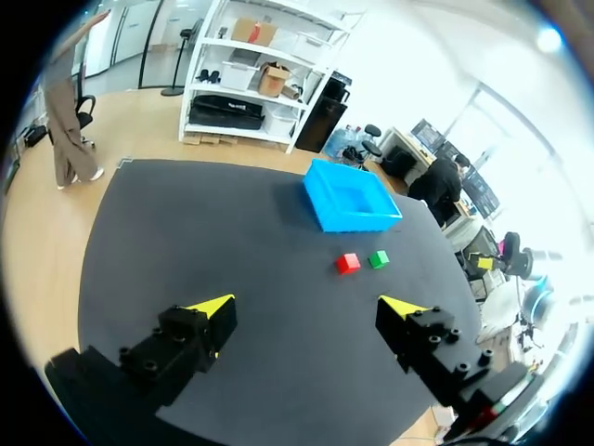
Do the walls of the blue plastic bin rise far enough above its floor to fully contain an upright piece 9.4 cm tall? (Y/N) N.
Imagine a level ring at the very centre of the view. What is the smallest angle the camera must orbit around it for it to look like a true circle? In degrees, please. 46
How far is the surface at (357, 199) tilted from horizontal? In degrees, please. 2
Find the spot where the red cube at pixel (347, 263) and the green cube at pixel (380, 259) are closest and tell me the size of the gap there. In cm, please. 6.4
